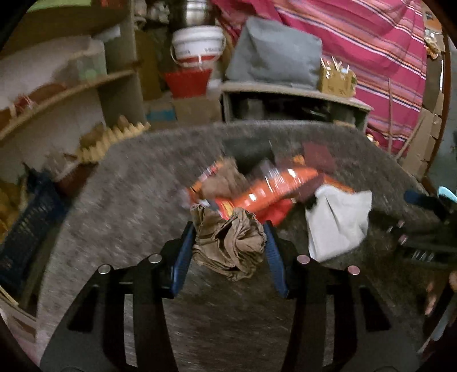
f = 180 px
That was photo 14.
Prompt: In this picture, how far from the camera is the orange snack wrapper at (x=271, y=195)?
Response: Somewhere near 15.5 centimetres.

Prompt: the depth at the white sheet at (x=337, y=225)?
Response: Looks like 16.7 centimetres.

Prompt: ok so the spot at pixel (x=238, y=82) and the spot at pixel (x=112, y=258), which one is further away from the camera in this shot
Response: The spot at pixel (x=238, y=82) is further away.

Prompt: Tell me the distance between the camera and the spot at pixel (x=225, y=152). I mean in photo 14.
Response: 24.7 centimetres.

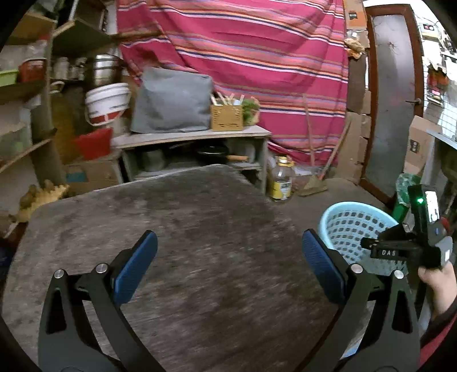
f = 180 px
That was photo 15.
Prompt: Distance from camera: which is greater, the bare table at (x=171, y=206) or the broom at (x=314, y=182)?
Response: The more distant is the broom.

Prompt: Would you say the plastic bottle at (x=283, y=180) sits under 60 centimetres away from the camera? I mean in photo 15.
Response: No.

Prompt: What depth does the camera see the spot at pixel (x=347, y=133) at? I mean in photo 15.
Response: I'd estimate 138.4 centimetres.

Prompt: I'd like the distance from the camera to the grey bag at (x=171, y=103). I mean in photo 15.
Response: The camera is 78.0 centimetres from the grey bag at (x=171, y=103).

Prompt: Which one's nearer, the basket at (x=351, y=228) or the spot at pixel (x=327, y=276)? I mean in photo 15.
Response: The spot at pixel (x=327, y=276) is closest.

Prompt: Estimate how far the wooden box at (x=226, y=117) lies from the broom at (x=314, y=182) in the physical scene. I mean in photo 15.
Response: About 95.4 centimetres apart.

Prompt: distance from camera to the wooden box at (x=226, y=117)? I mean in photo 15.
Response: 81.0 centimetres.

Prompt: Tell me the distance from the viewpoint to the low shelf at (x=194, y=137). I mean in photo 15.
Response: The low shelf at (x=194, y=137) sits about 77.8 centimetres away.

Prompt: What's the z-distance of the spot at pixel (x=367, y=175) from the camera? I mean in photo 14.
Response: That's 26.1 centimetres.

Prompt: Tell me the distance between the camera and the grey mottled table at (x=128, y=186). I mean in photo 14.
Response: Estimated at 26.4 centimetres.

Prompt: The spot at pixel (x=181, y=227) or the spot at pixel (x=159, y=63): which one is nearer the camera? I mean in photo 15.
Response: The spot at pixel (x=181, y=227), I think.

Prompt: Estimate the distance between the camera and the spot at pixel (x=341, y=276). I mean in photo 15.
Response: Close to 6.1 centimetres.

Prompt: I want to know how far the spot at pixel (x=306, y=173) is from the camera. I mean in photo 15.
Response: I'd say 144.4 centimetres.

